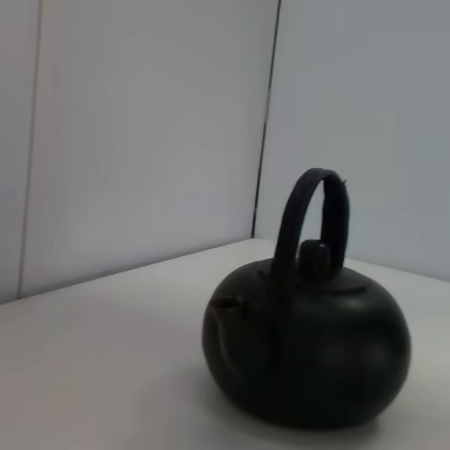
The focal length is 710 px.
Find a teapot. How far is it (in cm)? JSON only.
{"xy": [307, 350], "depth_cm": 41.5}
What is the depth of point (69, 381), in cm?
47.8
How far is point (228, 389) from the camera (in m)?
0.445
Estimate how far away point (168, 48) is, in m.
0.761
